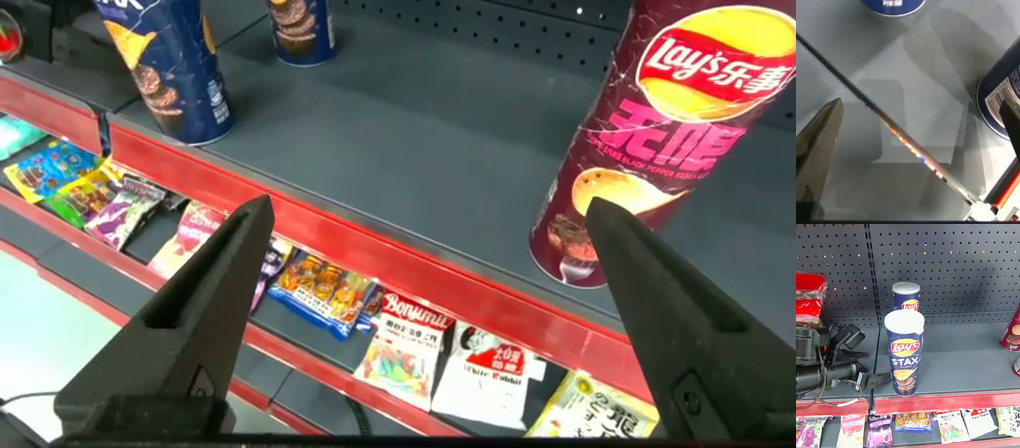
Which one's nearer, the spot at <235, 126> or the maroon can at <647, 137>?
A) the spot at <235, 126>
B) the maroon can at <647, 137>
B
whats closer to the camera the spot at <70, 221> or the spot at <440, 306>
A) the spot at <70, 221>
B) the spot at <440, 306>
B
Okay, the spot at <127, 225> versus the spot at <447, 158>: which one's closer to the camera?
A) the spot at <127, 225>
B) the spot at <447, 158>
B
I want the one farther from the camera, the spot at <73, 363> or the spot at <397, 316>.
A) the spot at <73, 363>
B) the spot at <397, 316>
A
